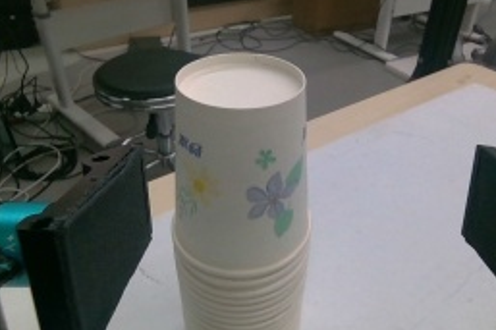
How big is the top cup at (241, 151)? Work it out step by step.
True size ≈ 9.6 cm
Edges: (241, 55), (241, 269)
Apparent size = 269 - 55 = 214 px
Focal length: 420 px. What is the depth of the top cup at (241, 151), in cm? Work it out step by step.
Depth = focal length × true size / apparent size = 420 × 9.6 / 214 = 18.8 cm
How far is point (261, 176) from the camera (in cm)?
16.7
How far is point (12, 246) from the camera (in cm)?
7.4
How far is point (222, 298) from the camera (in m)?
0.202
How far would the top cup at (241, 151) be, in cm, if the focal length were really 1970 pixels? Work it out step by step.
Depth = focal length × true size / apparent size = 1970 × 9.6 / 214 = 88.4 cm
